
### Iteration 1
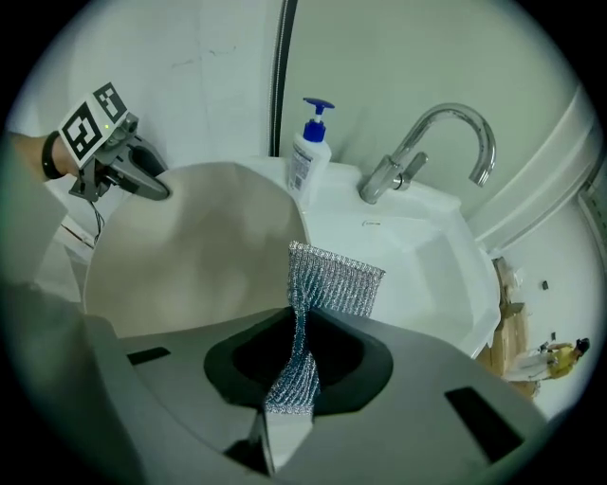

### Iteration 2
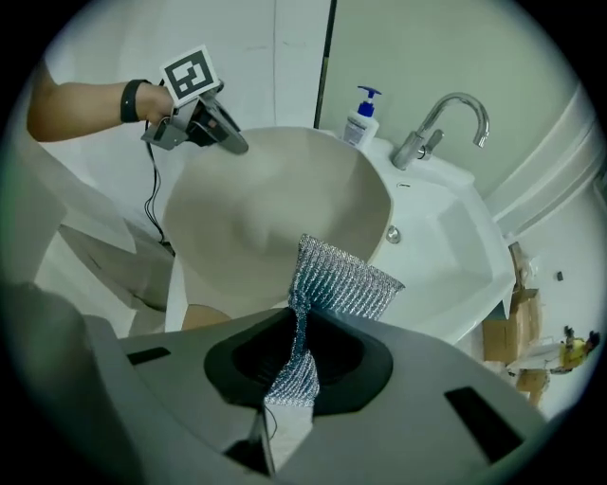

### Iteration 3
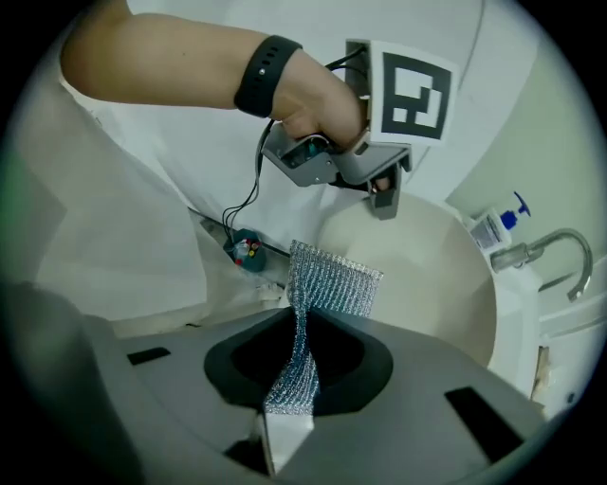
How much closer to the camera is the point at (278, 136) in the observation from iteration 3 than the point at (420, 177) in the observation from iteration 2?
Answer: 216mm
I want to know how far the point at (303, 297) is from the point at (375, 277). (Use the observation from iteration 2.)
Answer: around 62mm
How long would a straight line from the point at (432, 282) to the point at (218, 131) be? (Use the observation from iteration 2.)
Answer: around 615mm
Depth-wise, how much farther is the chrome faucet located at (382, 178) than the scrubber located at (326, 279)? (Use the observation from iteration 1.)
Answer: around 150mm
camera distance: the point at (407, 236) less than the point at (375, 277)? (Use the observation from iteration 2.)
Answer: no
